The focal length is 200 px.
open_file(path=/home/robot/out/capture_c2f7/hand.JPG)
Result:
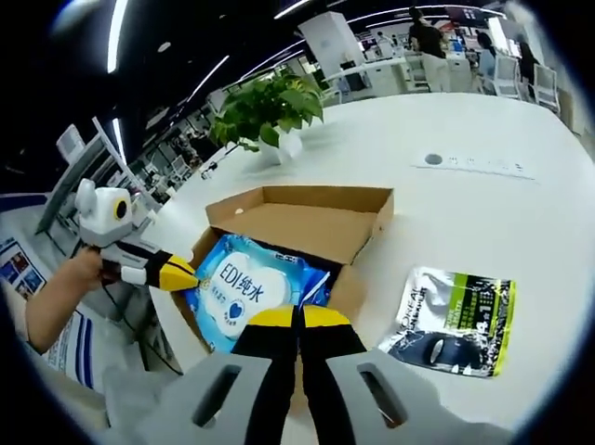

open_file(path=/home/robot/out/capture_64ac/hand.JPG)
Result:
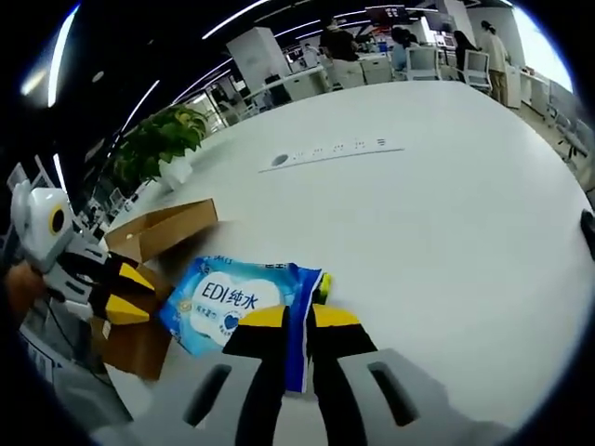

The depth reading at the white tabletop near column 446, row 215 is 17.6 centimeters.
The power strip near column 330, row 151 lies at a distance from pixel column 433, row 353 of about 35.3 centimeters.
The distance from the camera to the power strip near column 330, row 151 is 35.6 centimeters.
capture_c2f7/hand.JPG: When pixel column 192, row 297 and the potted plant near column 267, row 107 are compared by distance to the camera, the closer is pixel column 192, row 297.
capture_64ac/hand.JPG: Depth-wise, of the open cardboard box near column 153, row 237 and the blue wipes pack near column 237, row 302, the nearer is the blue wipes pack.
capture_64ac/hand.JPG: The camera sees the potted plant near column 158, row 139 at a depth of 46.8 centimeters.
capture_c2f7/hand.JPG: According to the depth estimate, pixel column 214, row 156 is 152.7 centimeters from the camera.
